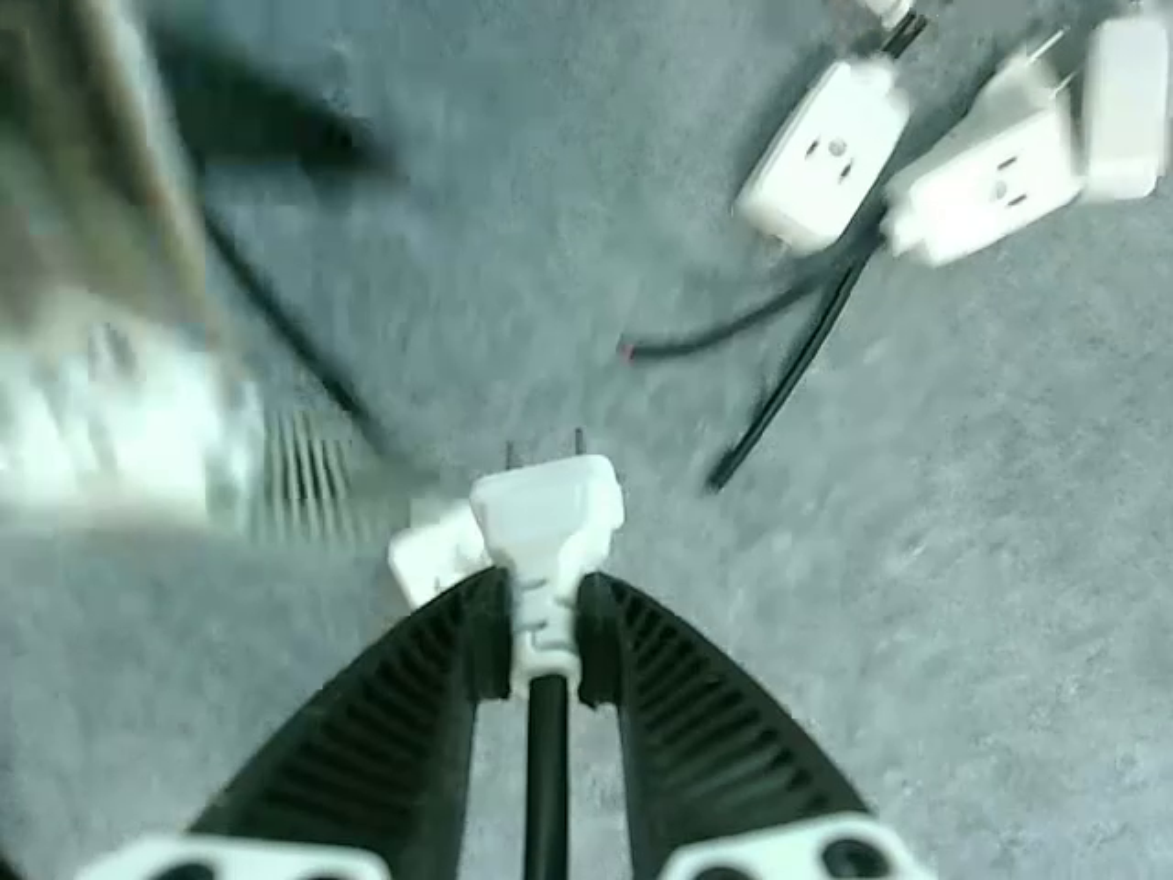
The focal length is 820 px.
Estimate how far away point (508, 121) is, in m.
0.238
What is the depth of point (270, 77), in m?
0.228
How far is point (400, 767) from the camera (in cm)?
8.8
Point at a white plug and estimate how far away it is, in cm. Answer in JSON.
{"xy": [820, 165], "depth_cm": 23.4}
